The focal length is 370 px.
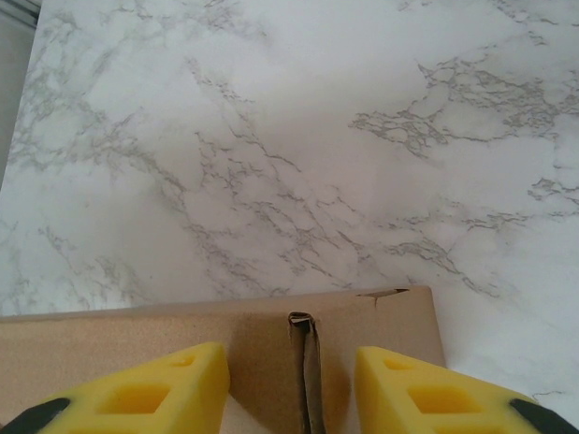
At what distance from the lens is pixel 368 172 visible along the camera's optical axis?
0.25m

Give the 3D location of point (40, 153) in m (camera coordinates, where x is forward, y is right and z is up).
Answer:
(0.497, -0.339, 0.086)

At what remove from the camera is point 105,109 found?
425 mm

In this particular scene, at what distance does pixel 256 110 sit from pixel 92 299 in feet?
0.89

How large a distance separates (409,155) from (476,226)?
6.0 cm

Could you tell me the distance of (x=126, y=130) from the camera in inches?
15.67

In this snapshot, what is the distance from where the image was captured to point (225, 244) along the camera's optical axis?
304mm

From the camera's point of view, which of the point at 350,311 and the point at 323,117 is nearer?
the point at 350,311

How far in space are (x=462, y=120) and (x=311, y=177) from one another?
0.10 meters

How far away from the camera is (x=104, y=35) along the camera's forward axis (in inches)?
17.59

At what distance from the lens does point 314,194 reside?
0.27m

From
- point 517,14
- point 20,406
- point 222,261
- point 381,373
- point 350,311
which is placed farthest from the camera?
point 222,261

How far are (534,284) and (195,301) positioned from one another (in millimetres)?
245

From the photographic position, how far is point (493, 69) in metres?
0.21

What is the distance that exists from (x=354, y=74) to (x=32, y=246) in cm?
46.4

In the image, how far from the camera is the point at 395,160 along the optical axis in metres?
0.24

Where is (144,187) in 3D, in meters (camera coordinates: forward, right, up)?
(0.370, -0.146, 0.030)

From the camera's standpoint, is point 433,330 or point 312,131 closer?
point 433,330

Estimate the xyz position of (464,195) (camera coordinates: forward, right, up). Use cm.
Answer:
(21.4, 10.2, 1.2)

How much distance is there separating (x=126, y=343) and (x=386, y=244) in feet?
0.56

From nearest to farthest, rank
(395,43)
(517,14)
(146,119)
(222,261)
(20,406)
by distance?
(20,406) → (517,14) → (395,43) → (222,261) → (146,119)

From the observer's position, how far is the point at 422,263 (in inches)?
8.74

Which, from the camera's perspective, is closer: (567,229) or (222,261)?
(567,229)
